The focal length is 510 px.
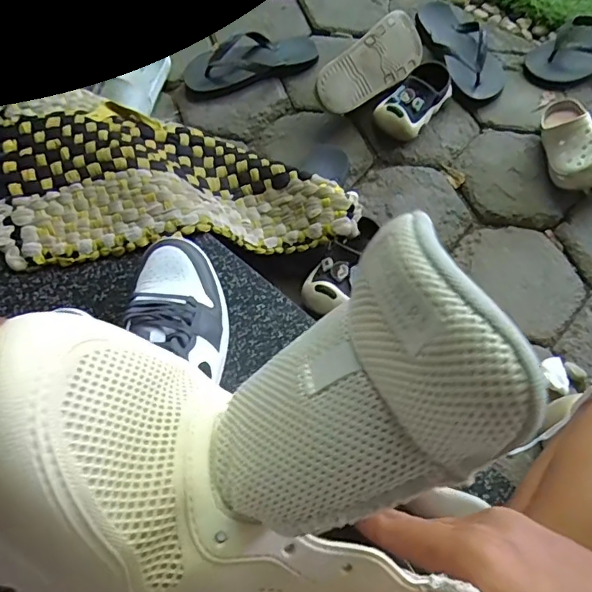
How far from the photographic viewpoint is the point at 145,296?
1.735ft

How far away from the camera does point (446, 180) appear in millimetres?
863

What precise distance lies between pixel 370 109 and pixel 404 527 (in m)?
0.839

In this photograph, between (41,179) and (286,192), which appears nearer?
(41,179)

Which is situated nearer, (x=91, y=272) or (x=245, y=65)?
(x=91, y=272)

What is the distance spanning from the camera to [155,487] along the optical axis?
17.1cm

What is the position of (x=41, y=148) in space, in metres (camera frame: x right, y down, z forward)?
(-0.353, -0.204, 0.703)

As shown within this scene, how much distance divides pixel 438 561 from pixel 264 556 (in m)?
0.082

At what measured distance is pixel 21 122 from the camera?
727mm

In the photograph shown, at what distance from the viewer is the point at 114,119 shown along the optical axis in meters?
0.752

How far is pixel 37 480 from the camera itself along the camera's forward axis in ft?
0.477

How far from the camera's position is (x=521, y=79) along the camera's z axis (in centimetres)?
96.6

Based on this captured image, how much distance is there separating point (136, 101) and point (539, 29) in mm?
799

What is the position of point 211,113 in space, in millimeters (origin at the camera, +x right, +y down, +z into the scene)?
(-159, -342, 952)

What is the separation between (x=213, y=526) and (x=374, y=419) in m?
0.070

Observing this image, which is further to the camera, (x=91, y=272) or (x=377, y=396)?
(x=91, y=272)

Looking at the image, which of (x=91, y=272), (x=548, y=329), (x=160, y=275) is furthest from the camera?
(x=548, y=329)

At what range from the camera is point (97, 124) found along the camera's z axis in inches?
28.69

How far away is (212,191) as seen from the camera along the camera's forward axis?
759 millimetres

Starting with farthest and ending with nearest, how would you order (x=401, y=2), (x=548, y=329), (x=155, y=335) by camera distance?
(x=401, y=2) > (x=548, y=329) > (x=155, y=335)

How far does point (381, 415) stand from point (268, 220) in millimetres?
625

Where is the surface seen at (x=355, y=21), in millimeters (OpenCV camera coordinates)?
(124, -572, 1058)

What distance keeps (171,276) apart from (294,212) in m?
0.259
